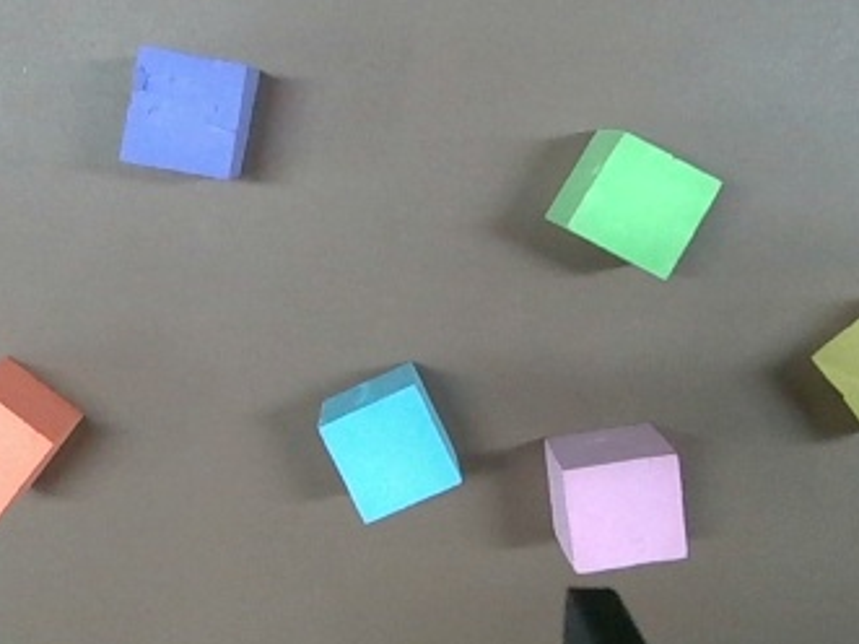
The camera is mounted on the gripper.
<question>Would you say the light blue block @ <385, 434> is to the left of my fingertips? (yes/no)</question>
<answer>no</answer>
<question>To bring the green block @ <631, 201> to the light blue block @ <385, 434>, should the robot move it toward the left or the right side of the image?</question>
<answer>left</answer>
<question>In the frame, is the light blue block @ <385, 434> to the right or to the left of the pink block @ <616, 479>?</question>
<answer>left</answer>
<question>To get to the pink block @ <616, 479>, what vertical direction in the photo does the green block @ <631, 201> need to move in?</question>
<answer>down</answer>
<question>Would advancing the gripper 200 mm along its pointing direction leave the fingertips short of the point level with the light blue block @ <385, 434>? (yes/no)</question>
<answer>yes</answer>
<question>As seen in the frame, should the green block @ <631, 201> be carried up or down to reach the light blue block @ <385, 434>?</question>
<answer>down</answer>
